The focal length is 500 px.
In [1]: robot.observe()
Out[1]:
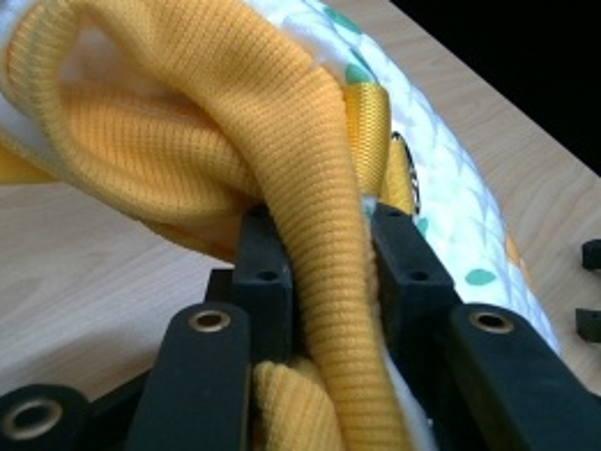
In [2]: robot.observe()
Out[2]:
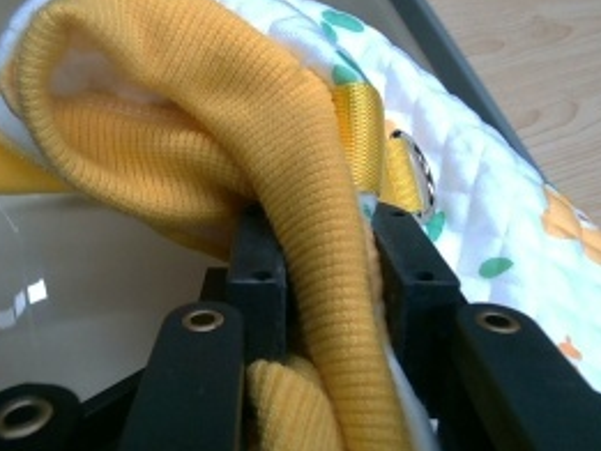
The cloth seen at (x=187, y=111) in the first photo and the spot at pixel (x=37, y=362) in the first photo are 18.6 cm apart.
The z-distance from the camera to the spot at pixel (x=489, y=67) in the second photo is 32.5 cm.
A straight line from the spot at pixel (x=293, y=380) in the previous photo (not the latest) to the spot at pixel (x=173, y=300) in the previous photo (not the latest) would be 20.2 cm long.
